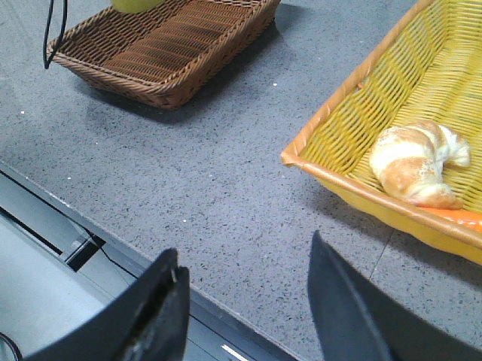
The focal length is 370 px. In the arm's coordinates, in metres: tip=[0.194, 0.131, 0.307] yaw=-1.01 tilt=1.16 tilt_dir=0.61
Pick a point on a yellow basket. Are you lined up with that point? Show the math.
Yellow basket: pixel (422, 74)
Spot straight below the gripper: below the image
Gap right in the image ≈ 0.207 m
Gap up in the image ≈ 0.353 m
Image right, in the arm's axes = (cos(yaw), sin(yaw)) = (cos(-1.01), sin(-1.01)) = (0.532, -0.847)
Image up, in the arm's axes = (-sin(yaw), cos(yaw)) = (0.847, 0.532)
Move = gap right · image right + gap up · image up = 0.207 · (0.532, -0.847) + 0.353 · (0.847, 0.532) = (0.409, 0.012) m
New position = tip + move = (0.194, 0.131) + (0.409, 0.012) = (0.603, 0.143) m
Distance to move = √(0.409² + 0.012²) = 0.409 m
Lined up (within 0.02 m)? 0.409 ≥ 0.02, so no
